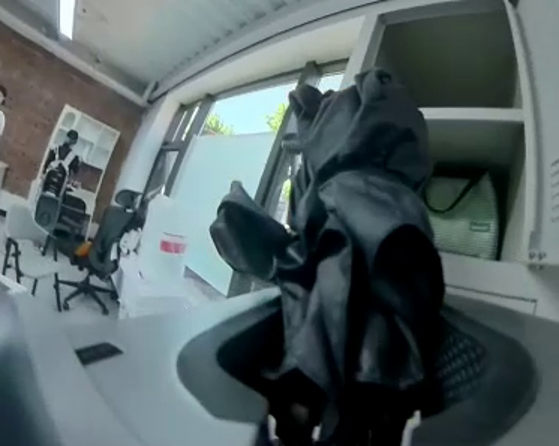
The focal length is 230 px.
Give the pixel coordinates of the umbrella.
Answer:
[358, 273]

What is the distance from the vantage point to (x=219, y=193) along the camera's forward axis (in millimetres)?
1989

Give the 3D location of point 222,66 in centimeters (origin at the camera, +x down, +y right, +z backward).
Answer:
(-141.6, -62.9, -189.1)

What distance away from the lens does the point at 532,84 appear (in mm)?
111

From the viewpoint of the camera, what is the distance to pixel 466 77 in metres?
0.29

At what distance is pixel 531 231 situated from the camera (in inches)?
4.67

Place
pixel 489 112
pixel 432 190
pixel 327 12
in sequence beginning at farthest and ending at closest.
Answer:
pixel 327 12 > pixel 432 190 > pixel 489 112

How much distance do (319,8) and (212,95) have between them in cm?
190.1

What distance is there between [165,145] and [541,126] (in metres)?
3.70

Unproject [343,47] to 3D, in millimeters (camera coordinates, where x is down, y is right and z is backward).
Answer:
(-1134, 347, -1146)

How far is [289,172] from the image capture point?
59.13 inches

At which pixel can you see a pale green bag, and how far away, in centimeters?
[463,214], 33.0 centimeters

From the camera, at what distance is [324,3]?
0.96 metres

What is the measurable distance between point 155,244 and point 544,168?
56.82 inches

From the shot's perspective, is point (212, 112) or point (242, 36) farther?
point (212, 112)

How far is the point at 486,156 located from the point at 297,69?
68.85 inches

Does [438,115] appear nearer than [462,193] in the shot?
Yes

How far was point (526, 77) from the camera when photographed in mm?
114

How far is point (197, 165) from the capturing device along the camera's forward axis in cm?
240.4
